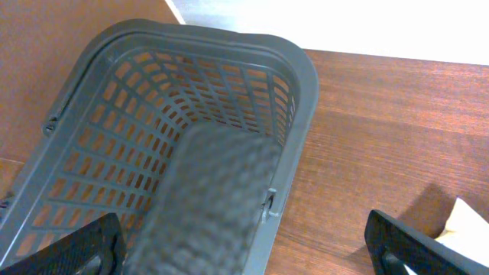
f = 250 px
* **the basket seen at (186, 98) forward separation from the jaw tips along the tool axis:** 377 mm.
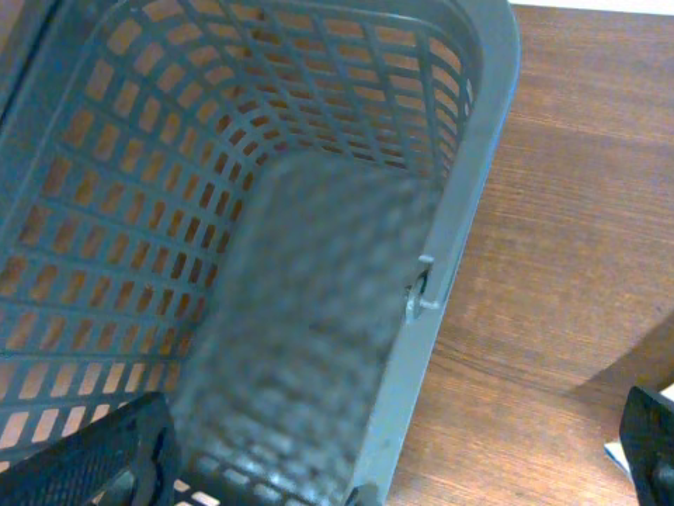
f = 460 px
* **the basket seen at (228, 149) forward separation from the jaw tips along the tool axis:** 384 mm.
